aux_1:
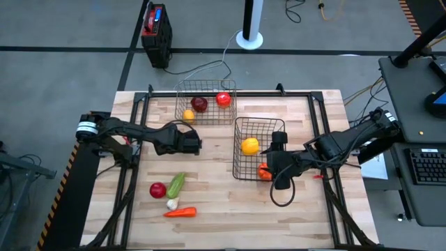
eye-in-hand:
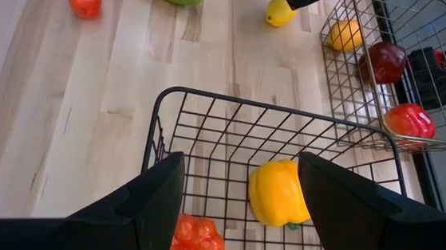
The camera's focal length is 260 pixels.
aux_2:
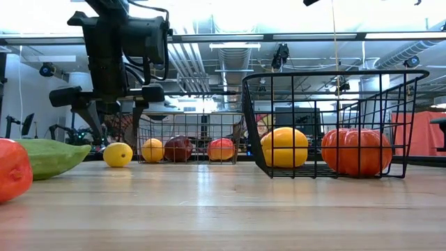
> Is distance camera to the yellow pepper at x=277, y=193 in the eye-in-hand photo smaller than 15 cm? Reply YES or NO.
NO
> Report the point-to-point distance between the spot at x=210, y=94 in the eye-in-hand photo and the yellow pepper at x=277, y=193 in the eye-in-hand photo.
14.0 cm
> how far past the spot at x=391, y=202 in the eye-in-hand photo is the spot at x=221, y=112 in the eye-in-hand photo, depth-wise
33.0 cm
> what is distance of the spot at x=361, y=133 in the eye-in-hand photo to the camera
45.7 cm
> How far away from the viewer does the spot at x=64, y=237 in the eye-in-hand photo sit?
3.7 cm
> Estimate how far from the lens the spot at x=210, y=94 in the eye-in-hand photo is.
25.7 cm
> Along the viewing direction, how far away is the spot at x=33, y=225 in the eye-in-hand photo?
3.6 cm
